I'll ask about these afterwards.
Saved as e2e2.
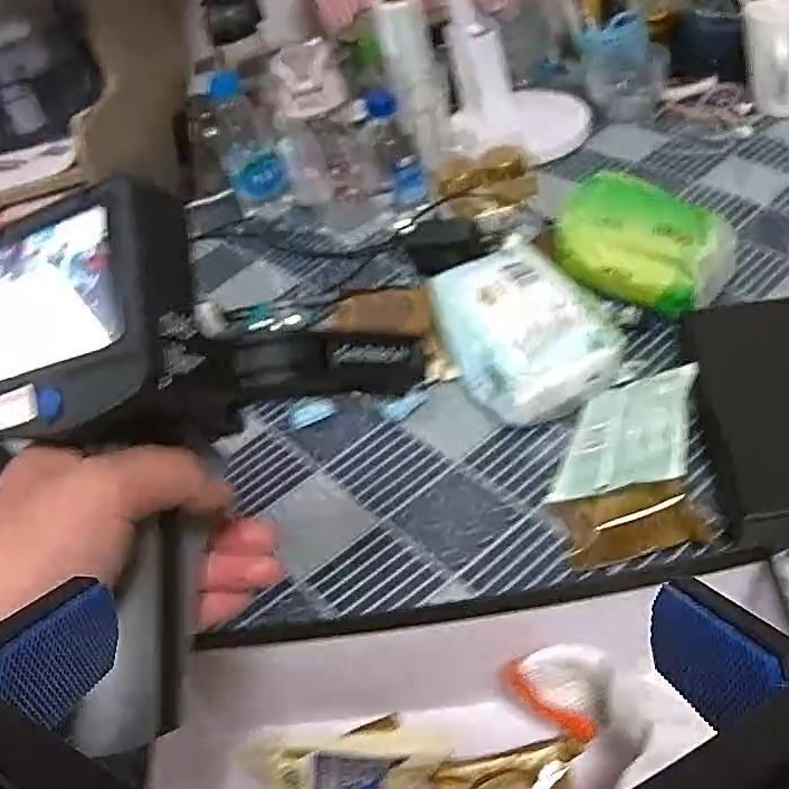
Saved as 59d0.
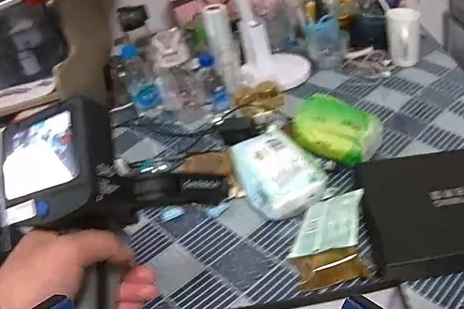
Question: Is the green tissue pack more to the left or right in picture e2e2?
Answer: Right.

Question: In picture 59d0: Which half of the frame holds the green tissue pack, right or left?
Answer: Right.

